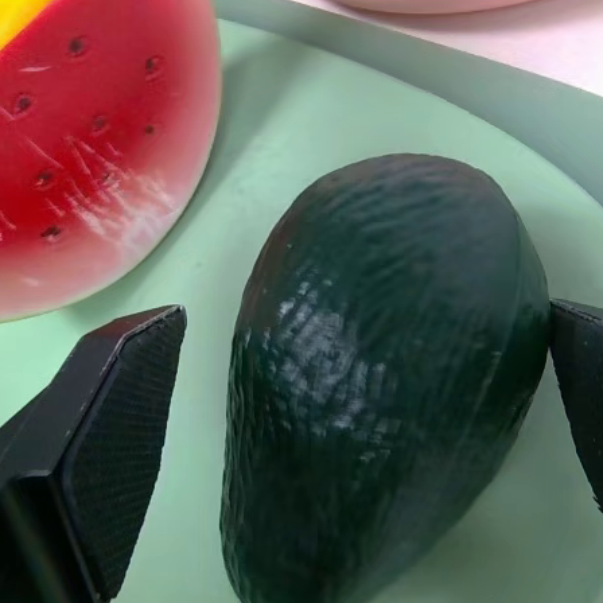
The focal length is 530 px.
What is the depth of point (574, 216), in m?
0.124
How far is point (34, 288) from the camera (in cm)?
13.6
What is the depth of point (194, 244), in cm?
16.4
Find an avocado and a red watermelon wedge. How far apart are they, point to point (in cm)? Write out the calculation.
Avocado: at (391, 343), depth ≈ 7.8 cm
Red watermelon wedge: at (43, 179), depth ≈ 12.4 cm
Offset across the image ≈ 8.2 cm
Depth offset = 12.4 - 7.8 = 4.6 cm
Straight-line distance = sqrt(offset across the image^2 + depth offset^2) = sqrt(8.2^2 + 4.6^2) = 9.4 cm
